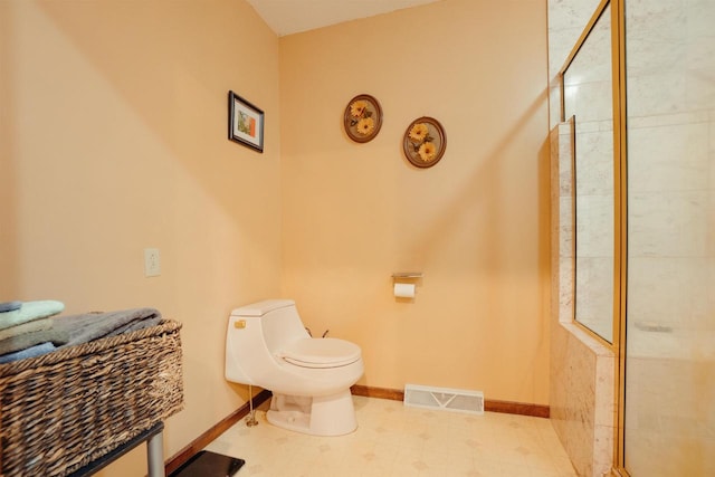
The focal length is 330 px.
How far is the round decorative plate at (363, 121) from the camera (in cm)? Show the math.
Opposite edges: (362, 93), (362, 143)
Physical size ≈ 33.1 cm
Size in pixels = 143 - 93 = 50 px
Distance = focal length * physical size / size in pixels = 330 * 33.1 / 50 = 218.5 cm
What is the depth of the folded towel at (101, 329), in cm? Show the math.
Opposite edges: (53, 340), (161, 319)
Physical size ≈ 27.0 cm
Size in pixels = sqrt((161 - 53)^2 + (340 - 319)^2) = 110 px
Distance = focal length * physical size / size in pixels = 330 * 27.0 / 110 = 81.0 cm
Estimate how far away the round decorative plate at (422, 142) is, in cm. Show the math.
Opposite edges: (424, 116), (424, 168)
Physical size ≈ 33.1 cm
Size in pixels = 168 - 116 = 52 px
Distance = focal length * physical size / size in pixels = 330 * 33.1 / 52 = 210.1 cm
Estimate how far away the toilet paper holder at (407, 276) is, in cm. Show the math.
Opposite edges: (391, 276), (422, 275)
Physical size ≈ 19.6 cm
Size in pixels = sqrt((422 - 391)^2 + (276 - 275)^2) = 31 px
Distance = focal length * physical size / size in pixels = 330 * 19.6 / 31 = 208.6 cm
